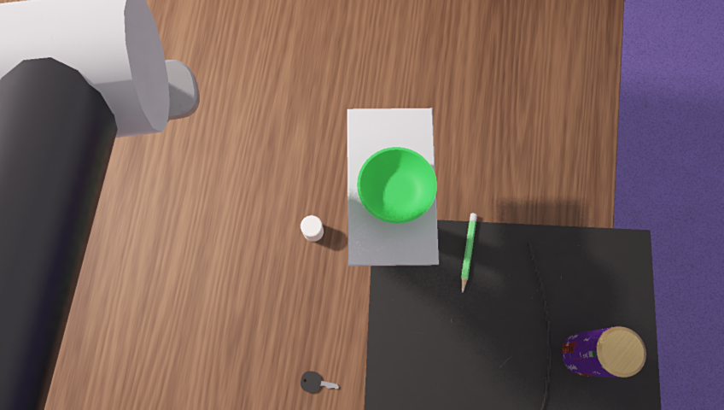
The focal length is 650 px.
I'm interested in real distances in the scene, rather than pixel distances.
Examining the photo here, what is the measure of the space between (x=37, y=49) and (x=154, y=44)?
2.88 inches

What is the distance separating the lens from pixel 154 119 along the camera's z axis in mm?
363

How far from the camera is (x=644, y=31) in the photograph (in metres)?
1.858

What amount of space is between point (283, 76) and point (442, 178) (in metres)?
0.268

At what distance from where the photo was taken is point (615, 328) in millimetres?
703

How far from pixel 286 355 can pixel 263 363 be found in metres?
0.030

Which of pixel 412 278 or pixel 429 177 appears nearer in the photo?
pixel 429 177

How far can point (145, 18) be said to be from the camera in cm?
37.0

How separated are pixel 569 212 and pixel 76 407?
0.682 metres

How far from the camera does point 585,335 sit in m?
0.762

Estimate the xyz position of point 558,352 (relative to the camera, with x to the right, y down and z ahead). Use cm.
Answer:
(25.0, 18.7, 82.5)

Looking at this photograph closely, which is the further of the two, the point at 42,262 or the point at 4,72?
the point at 4,72

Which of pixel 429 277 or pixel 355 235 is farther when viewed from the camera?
pixel 429 277

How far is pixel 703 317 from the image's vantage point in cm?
166.0

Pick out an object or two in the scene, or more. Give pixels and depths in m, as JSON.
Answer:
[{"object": "key", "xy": [314, 382], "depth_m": 0.814}, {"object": "can", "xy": [604, 353], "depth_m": 0.694}, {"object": "bowl", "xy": [396, 184], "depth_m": 0.681}, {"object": "pencil", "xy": [469, 249], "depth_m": 0.849}]

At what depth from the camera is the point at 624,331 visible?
2.295 ft

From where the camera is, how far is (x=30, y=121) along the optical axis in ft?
0.977

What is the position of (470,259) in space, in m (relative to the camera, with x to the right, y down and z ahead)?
(0.141, 0.071, 0.847)
